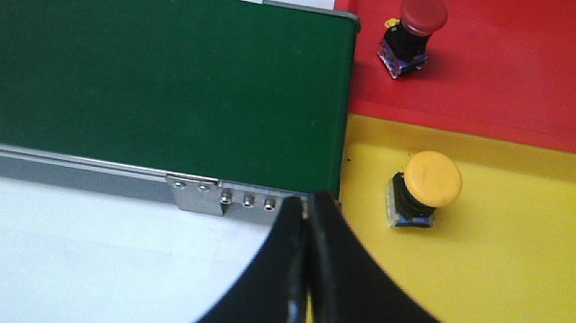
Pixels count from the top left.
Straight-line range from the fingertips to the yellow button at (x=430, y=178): 21.0 centimeters.
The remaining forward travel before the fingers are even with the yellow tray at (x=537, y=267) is 19.4 centimeters.
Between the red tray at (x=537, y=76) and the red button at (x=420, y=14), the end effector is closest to the red button.
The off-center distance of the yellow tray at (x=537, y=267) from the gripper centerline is 17.0 centimeters right.
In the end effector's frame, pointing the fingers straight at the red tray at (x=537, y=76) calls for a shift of 21.3 centimeters right and 6.1 centimeters down.
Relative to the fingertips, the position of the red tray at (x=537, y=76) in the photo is higher.
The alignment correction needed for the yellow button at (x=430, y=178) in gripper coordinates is 7.9 centimeters right and 8.4 centimeters down.
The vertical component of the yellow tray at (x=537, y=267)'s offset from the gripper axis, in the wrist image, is 17.0 centimeters down.
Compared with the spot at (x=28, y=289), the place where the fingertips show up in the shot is higher.
